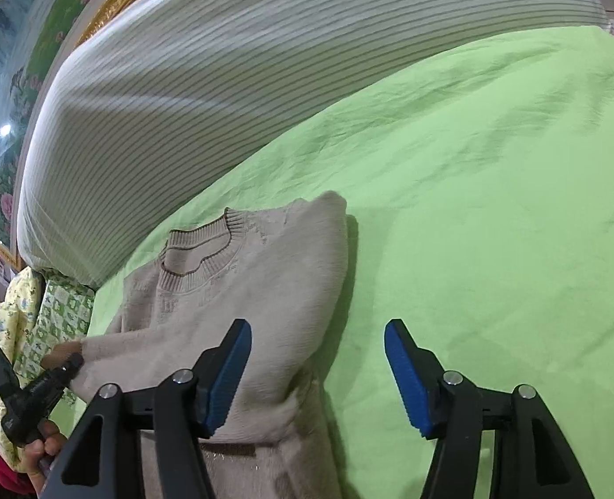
So which is further, the bedsheet at (496, 227) or the surface at (367, 69)?
=> The surface at (367, 69)
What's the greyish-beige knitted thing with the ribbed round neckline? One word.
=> Sweater
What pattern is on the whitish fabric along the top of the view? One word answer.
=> Stripes
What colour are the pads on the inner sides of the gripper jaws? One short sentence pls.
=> The pads are blue.
Is the surface at (270, 386) less than 6 cm from the camera? Write 1 for yes and 0 for no.
=> 0
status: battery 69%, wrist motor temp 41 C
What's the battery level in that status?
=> 69%
